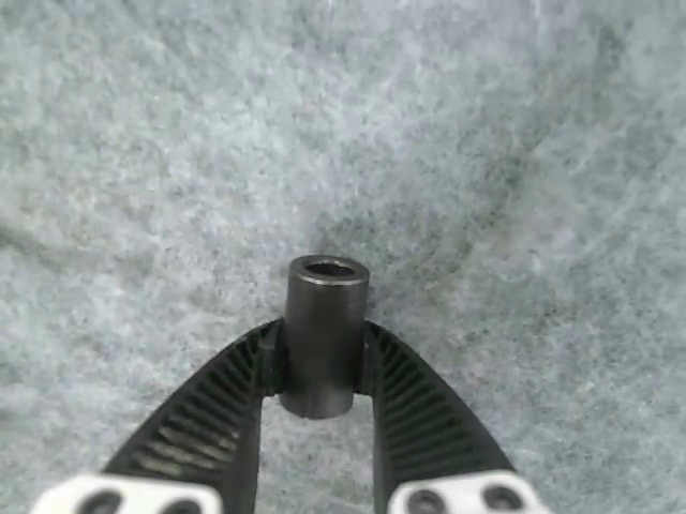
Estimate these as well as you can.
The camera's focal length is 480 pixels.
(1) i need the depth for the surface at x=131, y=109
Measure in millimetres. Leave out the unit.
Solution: 117
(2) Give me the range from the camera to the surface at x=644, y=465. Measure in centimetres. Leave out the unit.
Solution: 14.3
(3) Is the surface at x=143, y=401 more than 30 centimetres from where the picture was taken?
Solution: Nope.
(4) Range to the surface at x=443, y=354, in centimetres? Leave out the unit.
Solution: 13.2
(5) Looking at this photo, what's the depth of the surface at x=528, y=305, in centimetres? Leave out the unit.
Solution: 13.0
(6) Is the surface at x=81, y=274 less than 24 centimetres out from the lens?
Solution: Yep.
